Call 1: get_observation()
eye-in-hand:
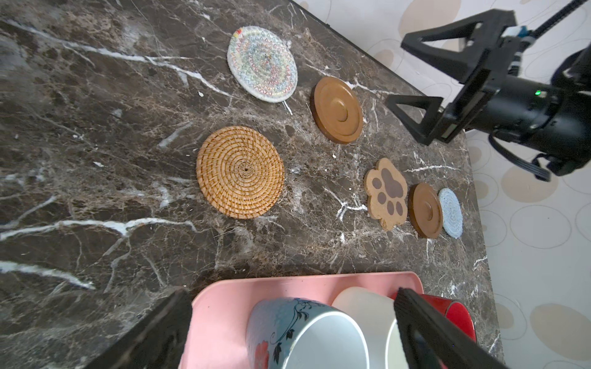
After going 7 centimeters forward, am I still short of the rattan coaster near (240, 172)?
Yep.
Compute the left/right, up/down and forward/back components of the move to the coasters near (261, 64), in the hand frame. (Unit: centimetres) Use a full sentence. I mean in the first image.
Getting the fingertips onto the coasters near (261, 64) requires moving 3.9 centimeters to the left, 9.9 centimeters up and 26.9 centimeters forward.
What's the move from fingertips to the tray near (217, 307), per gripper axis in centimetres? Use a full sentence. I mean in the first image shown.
Getting the fingertips onto the tray near (217, 307) requires moving 7.4 centimeters to the left, 10.8 centimeters down and 7.4 centimeters forward.
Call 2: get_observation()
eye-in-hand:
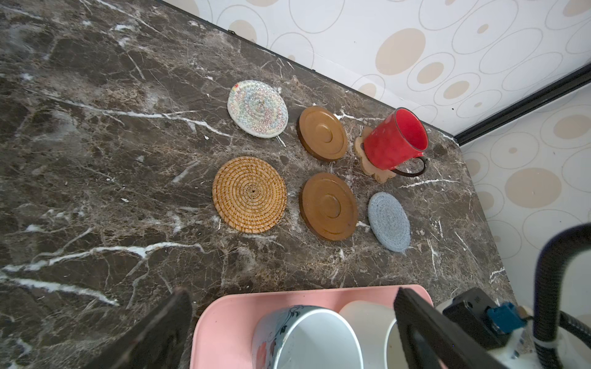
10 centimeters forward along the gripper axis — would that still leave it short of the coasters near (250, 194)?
Yep.
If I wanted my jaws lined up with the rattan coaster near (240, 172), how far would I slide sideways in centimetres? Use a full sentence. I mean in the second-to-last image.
For the fingers to line up with the rattan coaster near (240, 172), the hand should shift 6.0 centimeters to the left.
